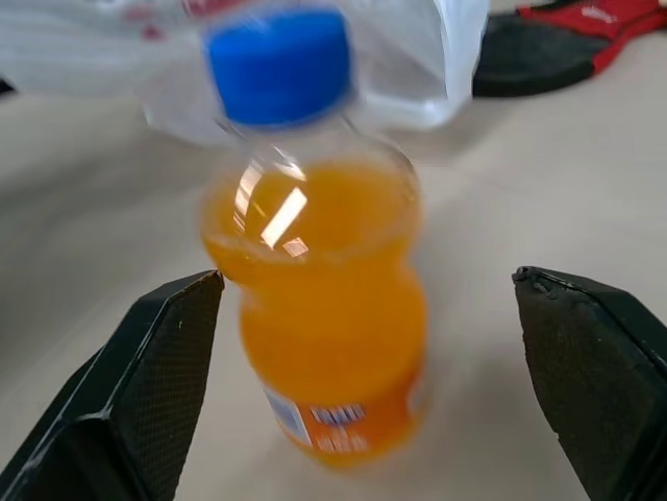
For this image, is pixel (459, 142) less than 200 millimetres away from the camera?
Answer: No
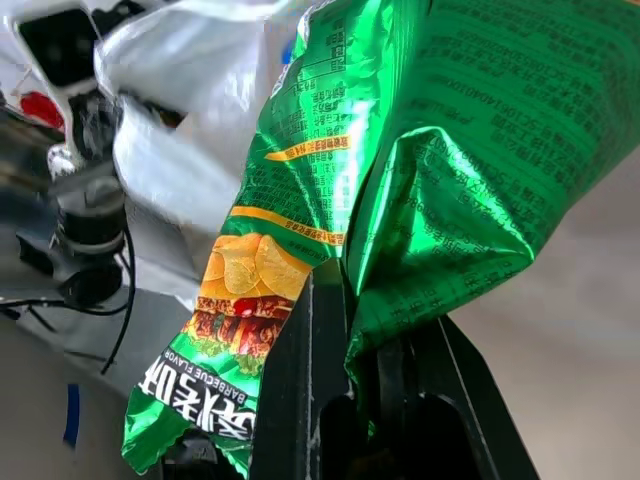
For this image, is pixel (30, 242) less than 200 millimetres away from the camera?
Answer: No
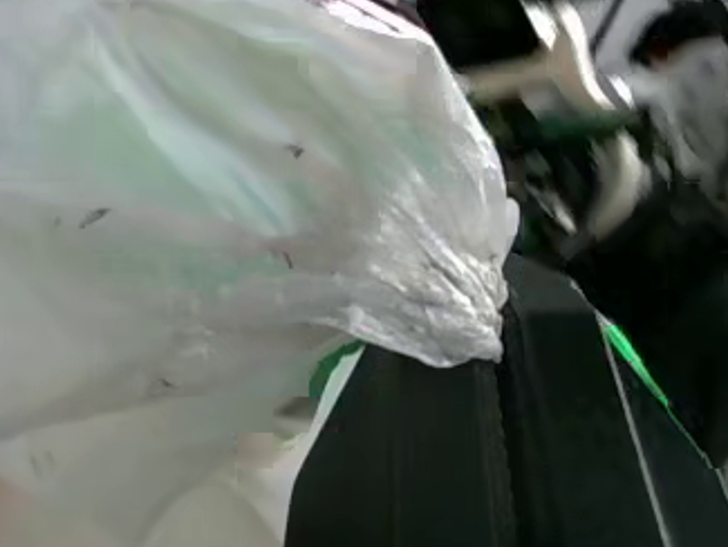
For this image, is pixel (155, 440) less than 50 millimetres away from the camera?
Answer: No
